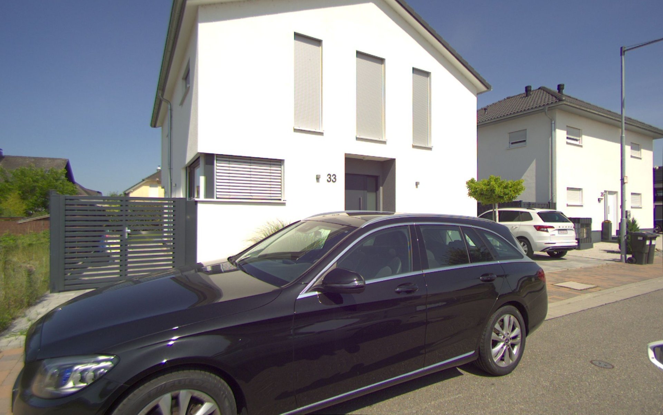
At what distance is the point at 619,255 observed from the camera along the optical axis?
34.9ft

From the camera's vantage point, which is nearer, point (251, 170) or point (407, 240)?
point (407, 240)

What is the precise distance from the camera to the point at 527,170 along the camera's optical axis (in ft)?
51.5

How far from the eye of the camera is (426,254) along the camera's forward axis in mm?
3121

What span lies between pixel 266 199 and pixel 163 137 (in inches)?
344

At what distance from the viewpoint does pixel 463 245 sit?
3.03m

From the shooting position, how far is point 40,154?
43251 mm

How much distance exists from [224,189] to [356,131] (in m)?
3.91

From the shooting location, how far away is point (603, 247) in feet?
45.9

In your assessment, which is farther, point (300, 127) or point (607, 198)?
point (607, 198)

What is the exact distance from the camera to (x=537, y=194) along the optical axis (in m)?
15.3

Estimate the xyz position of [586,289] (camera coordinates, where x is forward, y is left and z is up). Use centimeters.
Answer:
(651, -483, -147)

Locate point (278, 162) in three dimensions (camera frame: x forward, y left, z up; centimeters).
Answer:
(812, 134, 109)

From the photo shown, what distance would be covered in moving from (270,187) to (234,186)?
85 cm

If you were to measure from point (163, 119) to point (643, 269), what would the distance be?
16808mm

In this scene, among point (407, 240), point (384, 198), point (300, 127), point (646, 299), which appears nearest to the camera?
point (407, 240)

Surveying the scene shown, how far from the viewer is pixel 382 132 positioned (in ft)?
31.9

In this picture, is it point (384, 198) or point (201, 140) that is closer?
point (201, 140)

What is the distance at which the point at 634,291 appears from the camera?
644cm

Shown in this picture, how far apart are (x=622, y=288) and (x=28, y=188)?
143ft

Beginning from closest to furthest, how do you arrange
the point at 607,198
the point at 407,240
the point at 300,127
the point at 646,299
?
the point at 407,240 < the point at 646,299 < the point at 300,127 < the point at 607,198

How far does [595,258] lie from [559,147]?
6063mm

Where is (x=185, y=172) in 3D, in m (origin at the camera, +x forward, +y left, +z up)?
(9.71, 4.24, 1.02)
